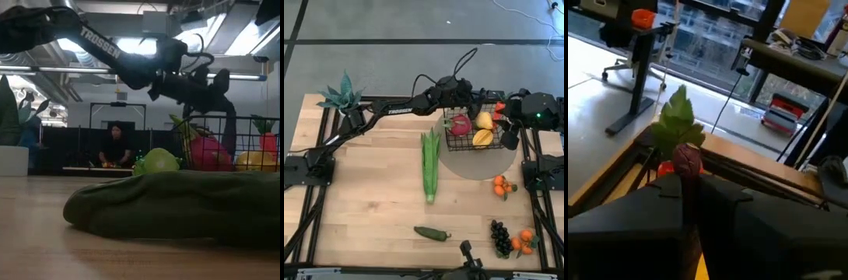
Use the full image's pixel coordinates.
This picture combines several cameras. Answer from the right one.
Q: What's the camera depth reading for the spot at (x=646, y=157)?
(A) 0.77 m
(B) 0.38 m
A: B
Q: Between the purple stem located at (x=688, y=162) and the spot at (x=724, y=99), what's closest to the camera?
(A) the spot at (x=724, y=99)
(B) the purple stem located at (x=688, y=162)
A: B
Q: Which one is more in the foreground, the spot at (x=827, y=197) or the spot at (x=766, y=127)?
(A) the spot at (x=827, y=197)
(B) the spot at (x=766, y=127)
A: A
Q: Report the depth value at the spot at (x=825, y=202).
(A) 0.63 m
(B) 0.93 m
(C) 0.43 m
A: C
Q: Measure the spot at (x=825, y=202) to the purple stem located at (x=688, y=162), straight line.
(A) 0.39 m
(B) 0.58 m
A: A
Q: Quick one: depth of the spot at (x=741, y=107)?
(A) 2.86 m
(B) 1.35 m
A: A
Q: Camera distance of the spot at (x=573, y=42)?
(A) 1.86 m
(B) 2.91 m
A: B
Q: What is the true 3D distance from the spot at (x=827, y=197) to the spot at (x=766, y=127)?
(A) 2.22 m
(B) 0.85 m
(C) 1.38 m
A: A
